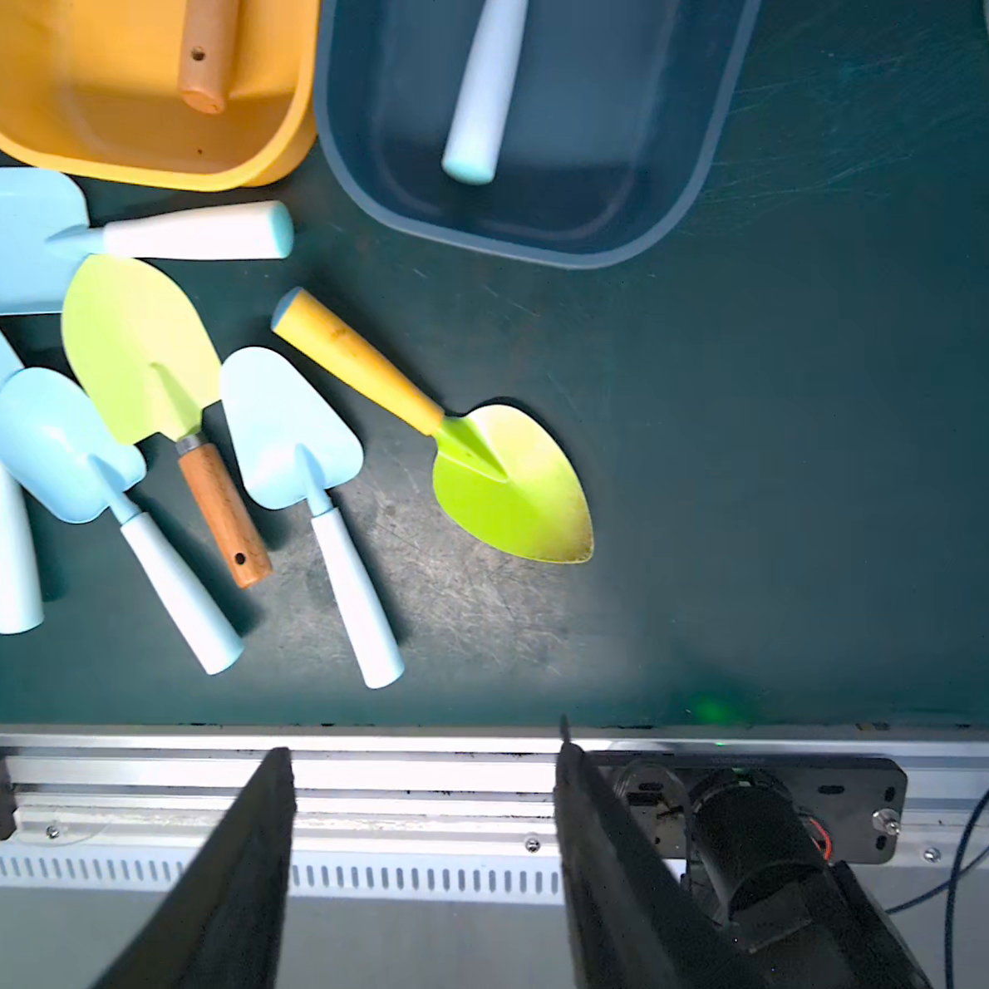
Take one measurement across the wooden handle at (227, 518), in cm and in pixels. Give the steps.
True span ≈ 7.9 cm
Opposite edges: (194, 448), (258, 581)
Span in the image = sqrt((258 - 194)^2 + (581 - 448)^2) = 148 px
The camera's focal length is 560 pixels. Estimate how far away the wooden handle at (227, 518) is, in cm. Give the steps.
Distance from the camera = focal length * true span / span in the image = 560 * 7.9 / 148 = 29.9 cm
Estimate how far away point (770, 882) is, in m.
0.327
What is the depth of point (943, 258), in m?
0.288
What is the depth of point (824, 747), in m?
0.359
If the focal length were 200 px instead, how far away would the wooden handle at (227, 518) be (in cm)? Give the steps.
Distance from the camera = focal length * true span / span in the image = 200 * 7.9 / 148 = 10.7 cm
